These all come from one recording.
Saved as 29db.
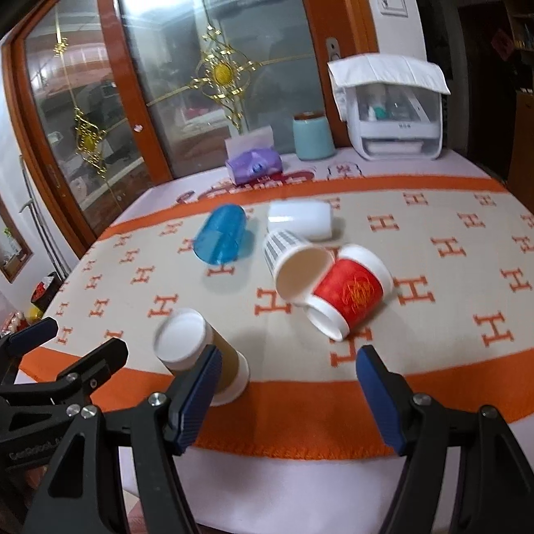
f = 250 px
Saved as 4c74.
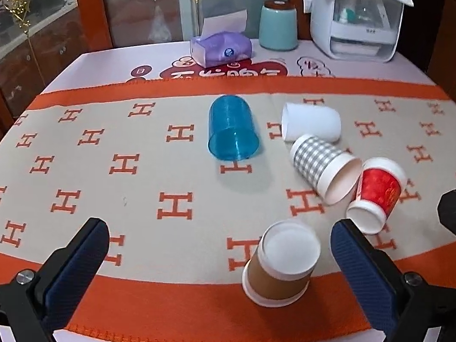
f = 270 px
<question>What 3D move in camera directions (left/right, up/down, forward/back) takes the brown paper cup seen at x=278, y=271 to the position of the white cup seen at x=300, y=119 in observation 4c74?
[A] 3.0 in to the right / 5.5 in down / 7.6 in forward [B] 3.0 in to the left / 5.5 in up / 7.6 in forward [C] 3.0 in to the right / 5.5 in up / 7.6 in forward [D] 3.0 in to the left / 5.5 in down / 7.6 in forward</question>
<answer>C</answer>
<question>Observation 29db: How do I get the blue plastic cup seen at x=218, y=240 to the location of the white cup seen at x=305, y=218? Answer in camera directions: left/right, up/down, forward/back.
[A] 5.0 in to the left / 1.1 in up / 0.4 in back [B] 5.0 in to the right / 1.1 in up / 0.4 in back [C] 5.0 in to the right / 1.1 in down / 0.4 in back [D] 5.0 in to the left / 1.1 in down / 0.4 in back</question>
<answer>B</answer>
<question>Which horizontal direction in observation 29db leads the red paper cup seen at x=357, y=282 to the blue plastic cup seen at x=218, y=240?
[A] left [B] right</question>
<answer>A</answer>
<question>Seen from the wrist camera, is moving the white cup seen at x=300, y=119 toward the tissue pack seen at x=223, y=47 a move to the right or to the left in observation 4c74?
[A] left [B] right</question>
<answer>A</answer>
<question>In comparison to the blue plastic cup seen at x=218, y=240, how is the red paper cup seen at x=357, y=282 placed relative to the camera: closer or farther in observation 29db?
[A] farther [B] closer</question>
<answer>B</answer>
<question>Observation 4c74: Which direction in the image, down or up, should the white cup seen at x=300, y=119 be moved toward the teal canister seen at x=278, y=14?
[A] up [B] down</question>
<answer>A</answer>
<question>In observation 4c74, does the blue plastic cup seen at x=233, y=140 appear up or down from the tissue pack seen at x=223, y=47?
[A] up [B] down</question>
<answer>B</answer>
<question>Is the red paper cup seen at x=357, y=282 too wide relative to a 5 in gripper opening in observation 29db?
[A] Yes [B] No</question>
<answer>B</answer>
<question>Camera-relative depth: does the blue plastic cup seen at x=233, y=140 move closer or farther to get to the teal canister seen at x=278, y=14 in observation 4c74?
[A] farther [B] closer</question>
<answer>A</answer>
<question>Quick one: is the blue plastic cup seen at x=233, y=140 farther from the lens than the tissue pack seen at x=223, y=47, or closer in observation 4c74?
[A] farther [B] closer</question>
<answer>B</answer>
